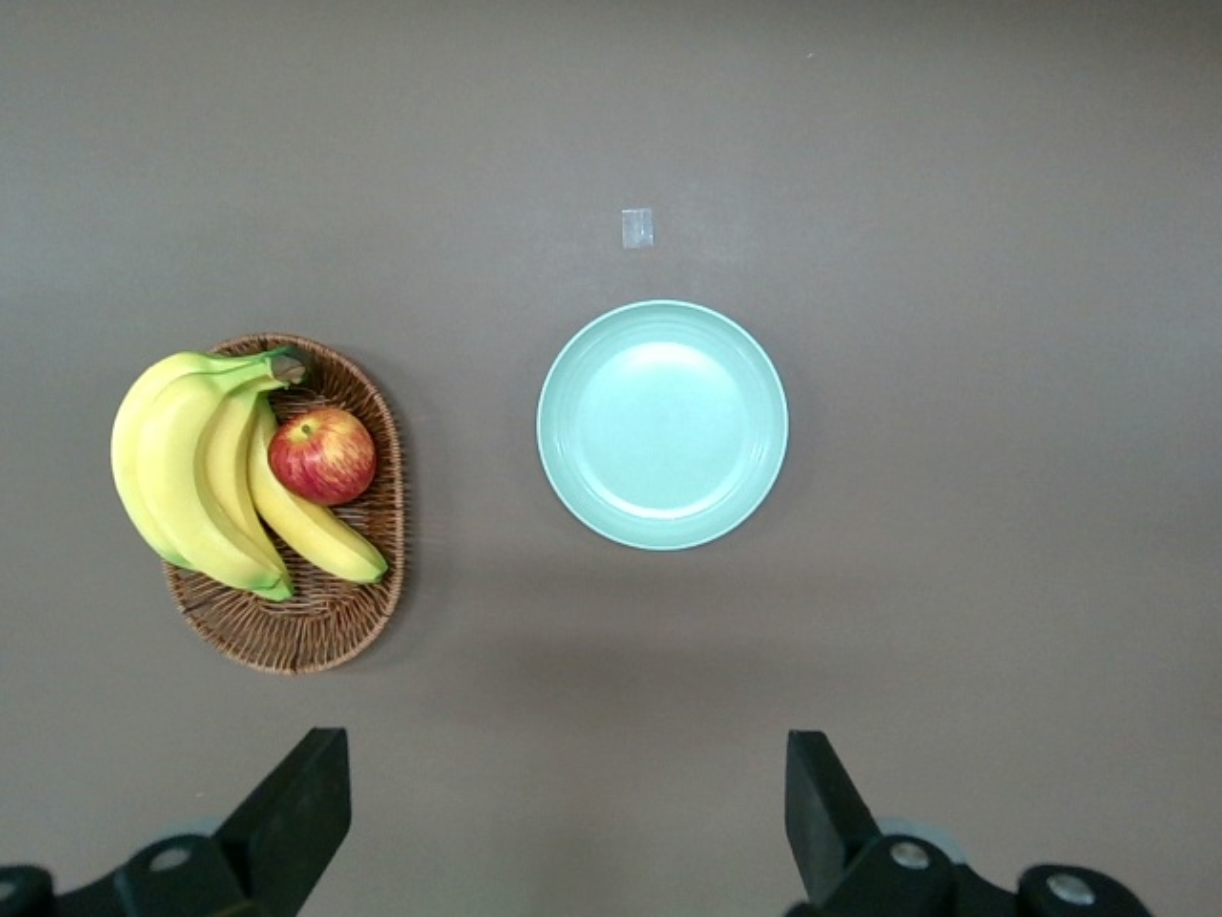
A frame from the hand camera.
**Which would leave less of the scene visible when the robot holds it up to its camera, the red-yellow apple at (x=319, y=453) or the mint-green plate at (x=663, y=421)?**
the mint-green plate

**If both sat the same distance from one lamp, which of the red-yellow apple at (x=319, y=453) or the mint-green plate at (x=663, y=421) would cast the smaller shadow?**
the red-yellow apple

